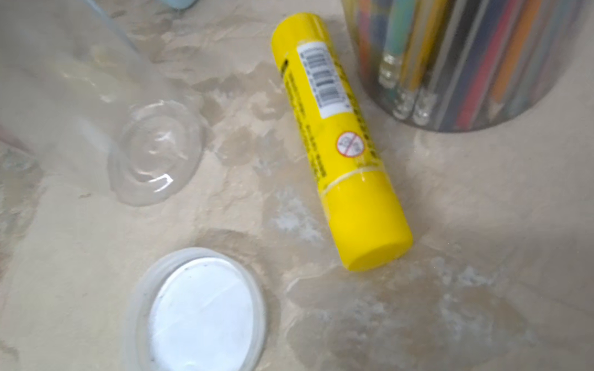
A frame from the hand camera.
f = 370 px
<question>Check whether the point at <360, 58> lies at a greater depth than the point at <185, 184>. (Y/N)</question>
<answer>N.</answer>
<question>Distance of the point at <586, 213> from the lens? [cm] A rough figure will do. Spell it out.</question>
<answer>Twelve centimetres.</answer>
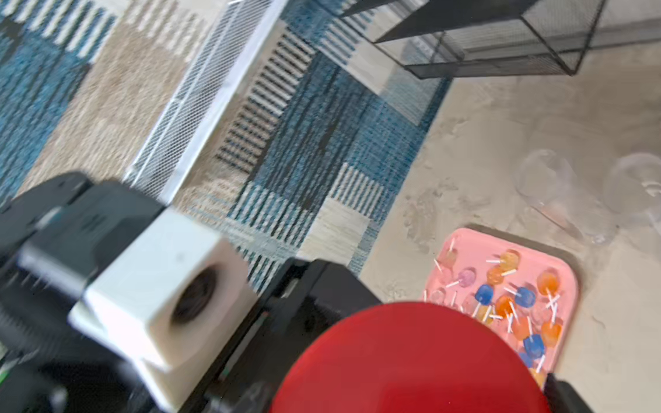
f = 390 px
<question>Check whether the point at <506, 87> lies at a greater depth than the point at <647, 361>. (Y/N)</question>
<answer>Y.</answer>
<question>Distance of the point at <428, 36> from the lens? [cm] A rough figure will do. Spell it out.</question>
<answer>Seventy-one centimetres.</answer>
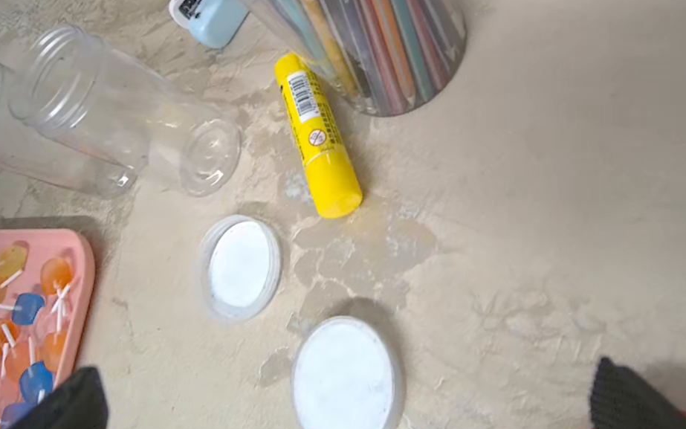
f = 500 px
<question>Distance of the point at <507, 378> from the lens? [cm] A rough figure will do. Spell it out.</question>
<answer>Twenty-three centimetres.</answer>
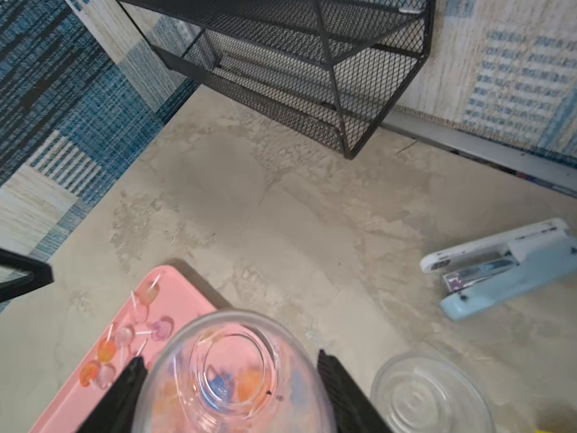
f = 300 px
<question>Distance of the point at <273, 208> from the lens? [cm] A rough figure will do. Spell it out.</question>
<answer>Thirty-eight centimetres.</answer>
